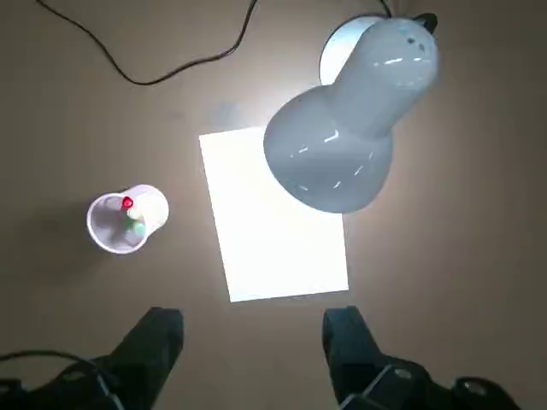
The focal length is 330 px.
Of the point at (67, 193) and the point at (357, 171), the point at (67, 193) is lower.
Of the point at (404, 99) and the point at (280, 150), the point at (280, 150) is lower.
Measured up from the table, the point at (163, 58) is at 0 millimetres.
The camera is 537 millimetres above the table.
